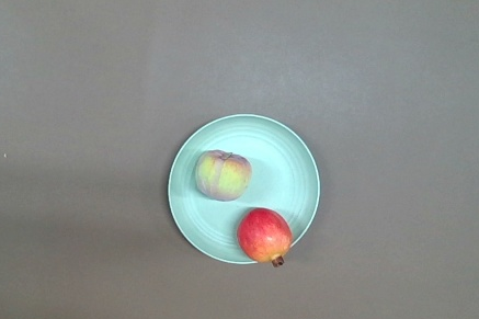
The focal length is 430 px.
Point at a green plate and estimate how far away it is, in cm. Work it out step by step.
Position in the image: (285, 185)
Opposite edges: (173, 217), (313, 157)
Apparent size = sqrt((313 - 173)**2 + (217 - 157)**2) = 152 px
Actual size ~ 22.7 cm
Distance from the camera = focal length * actual size / apparent size = 430 * 22.7 / 152 = 64.2 cm
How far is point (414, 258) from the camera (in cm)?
66.4
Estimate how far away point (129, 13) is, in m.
0.620
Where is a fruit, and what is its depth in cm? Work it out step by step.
Position in the image: (221, 172)
Opposite edges: (196, 169), (249, 182)
Apparent size = sqrt((249 - 196)**2 + (182 - 169)**2) = 55 px
Actual size ~ 7.6 cm
Distance from the camera = focal length * actual size / apparent size = 430 * 7.6 / 55 = 59.4 cm
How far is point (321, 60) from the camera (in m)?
0.627
